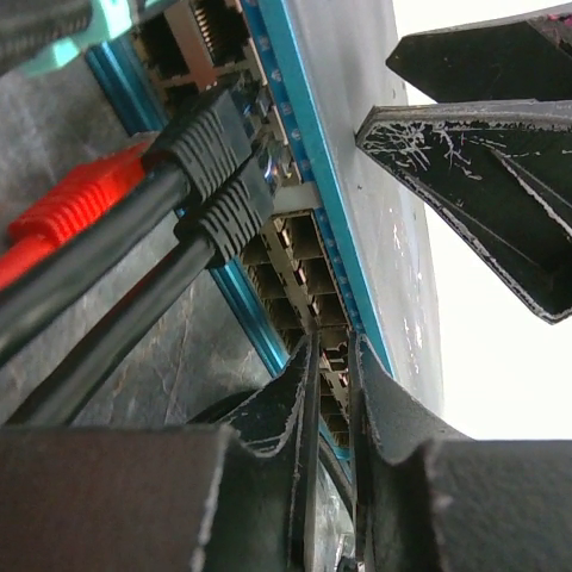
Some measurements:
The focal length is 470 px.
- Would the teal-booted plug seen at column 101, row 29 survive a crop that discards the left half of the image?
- no
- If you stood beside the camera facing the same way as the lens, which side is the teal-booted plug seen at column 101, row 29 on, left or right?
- left
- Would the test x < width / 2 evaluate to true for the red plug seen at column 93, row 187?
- yes
